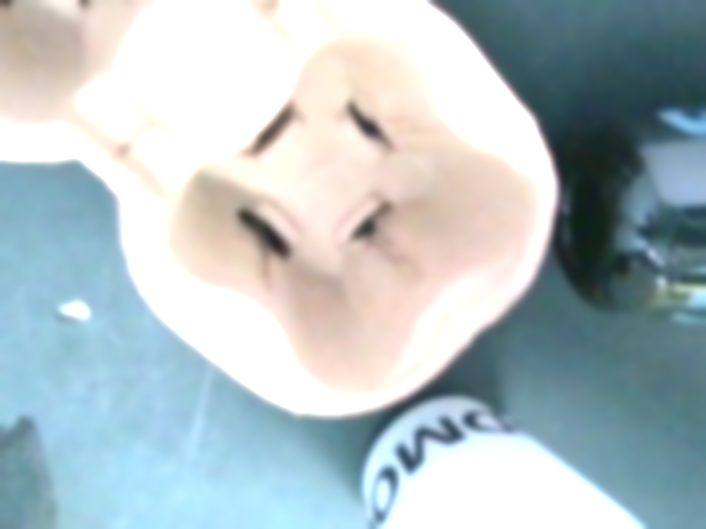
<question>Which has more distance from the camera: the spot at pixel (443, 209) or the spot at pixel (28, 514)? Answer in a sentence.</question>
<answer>Of the spot at pixel (28, 514) and the spot at pixel (443, 209), the one with the larger depth is the spot at pixel (443, 209).</answer>
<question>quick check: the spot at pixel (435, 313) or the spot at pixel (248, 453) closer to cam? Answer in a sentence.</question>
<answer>Of the spot at pixel (435, 313) and the spot at pixel (248, 453), the camera is closer to the spot at pixel (435, 313).</answer>
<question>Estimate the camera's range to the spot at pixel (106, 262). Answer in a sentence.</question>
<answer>The spot at pixel (106, 262) appears at a camera distance of 0.242 meters.</answer>
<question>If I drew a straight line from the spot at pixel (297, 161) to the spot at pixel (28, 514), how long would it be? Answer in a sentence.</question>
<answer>From the spot at pixel (297, 161) to the spot at pixel (28, 514) it is 0.153 meters.</answer>
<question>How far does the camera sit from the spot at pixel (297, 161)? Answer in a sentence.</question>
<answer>Measured from the camera, the spot at pixel (297, 161) is 0.233 meters away.</answer>
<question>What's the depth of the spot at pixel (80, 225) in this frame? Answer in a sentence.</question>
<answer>The distance from the camera to the spot at pixel (80, 225) is 0.236 meters.</answer>
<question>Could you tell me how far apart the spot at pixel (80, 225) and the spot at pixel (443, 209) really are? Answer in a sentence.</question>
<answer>A string stretched from the spot at pixel (80, 225) to the spot at pixel (443, 209) would measure 0.111 meters.</answer>
